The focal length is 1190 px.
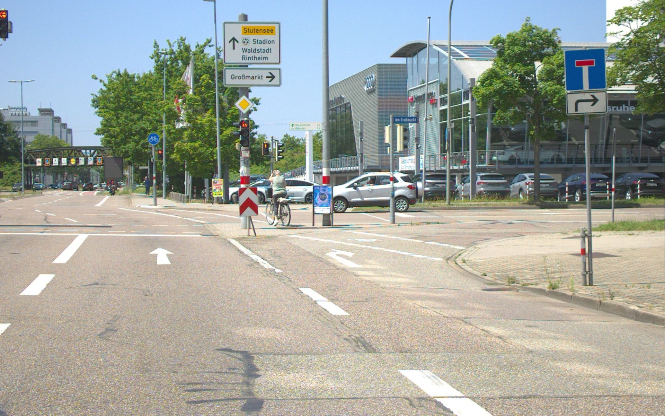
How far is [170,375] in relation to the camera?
9356 millimetres

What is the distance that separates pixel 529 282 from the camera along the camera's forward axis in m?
18.8

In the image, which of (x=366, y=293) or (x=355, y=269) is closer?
(x=366, y=293)

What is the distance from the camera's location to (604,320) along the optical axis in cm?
1396

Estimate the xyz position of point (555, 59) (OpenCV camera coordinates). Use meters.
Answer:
(9.60, -6.10, 50.60)

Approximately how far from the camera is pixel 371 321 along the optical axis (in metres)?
13.0

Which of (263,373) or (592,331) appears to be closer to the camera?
(263,373)

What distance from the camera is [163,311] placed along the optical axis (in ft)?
45.1

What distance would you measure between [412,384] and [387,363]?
122 centimetres

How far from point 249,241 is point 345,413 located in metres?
20.2

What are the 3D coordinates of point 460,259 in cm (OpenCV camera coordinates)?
(258, 110, 2357)

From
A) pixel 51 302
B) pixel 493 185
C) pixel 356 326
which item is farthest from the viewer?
pixel 493 185

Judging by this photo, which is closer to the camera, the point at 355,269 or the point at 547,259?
the point at 355,269

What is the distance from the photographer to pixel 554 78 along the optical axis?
4994cm

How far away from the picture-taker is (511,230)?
33302mm

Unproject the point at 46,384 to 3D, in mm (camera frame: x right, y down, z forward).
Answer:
(-2134, 1352, 8923)

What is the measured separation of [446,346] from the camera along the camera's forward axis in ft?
36.8

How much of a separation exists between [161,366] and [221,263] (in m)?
11.5

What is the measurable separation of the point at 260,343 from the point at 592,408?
3.93m

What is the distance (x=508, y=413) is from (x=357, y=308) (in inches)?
256

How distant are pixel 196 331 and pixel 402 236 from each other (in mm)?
18368

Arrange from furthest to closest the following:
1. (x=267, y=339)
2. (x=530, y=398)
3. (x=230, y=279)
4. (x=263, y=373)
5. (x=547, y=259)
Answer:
1. (x=547, y=259)
2. (x=230, y=279)
3. (x=267, y=339)
4. (x=263, y=373)
5. (x=530, y=398)

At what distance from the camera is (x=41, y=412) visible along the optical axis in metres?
7.95
